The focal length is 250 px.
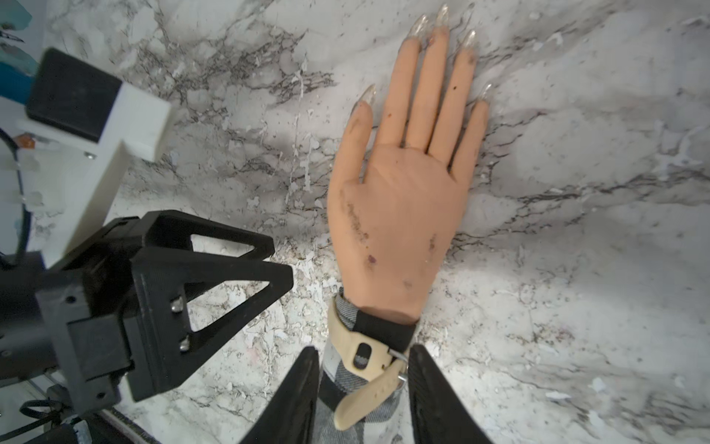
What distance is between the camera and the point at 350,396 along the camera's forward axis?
11.0 centimetres

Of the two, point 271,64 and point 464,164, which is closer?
point 464,164

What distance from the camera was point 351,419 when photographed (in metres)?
0.107

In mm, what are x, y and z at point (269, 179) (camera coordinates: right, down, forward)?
(-81, -36, 232)

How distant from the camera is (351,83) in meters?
0.202

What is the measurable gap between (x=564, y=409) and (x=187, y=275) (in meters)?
0.222

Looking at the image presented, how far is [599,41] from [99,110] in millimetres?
265

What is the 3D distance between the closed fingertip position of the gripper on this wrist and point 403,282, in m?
0.056

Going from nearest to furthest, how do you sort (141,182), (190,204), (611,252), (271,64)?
1. (611,252)
2. (271,64)
3. (190,204)
4. (141,182)

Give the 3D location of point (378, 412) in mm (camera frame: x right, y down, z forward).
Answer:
(12, 98, 136)

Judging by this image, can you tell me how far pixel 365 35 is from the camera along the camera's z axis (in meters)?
0.199

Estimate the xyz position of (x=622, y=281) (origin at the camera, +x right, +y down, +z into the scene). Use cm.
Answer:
(15.0, 3.2, 13.9)

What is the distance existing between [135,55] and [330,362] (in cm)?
41.3

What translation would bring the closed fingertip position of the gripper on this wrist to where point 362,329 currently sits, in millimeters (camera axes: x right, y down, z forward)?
(3, 5, 42)

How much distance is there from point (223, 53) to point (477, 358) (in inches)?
13.42

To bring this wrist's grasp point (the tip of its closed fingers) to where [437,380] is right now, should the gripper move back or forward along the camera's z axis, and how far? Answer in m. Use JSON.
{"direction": "back", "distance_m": 0.020}

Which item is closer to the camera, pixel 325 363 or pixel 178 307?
pixel 178 307

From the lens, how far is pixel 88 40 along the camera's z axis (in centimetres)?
35.4

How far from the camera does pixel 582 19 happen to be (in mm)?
148

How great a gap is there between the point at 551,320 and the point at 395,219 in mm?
112

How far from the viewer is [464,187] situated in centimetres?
15.5

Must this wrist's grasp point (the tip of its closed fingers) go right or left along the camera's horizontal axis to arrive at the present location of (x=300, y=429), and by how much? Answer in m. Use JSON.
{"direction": "left", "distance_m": 0.017}

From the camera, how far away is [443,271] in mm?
175

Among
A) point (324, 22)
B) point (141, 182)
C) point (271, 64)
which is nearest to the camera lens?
point (324, 22)

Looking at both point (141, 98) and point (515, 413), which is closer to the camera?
point (141, 98)

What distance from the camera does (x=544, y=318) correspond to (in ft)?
0.499

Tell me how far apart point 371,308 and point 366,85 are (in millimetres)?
157
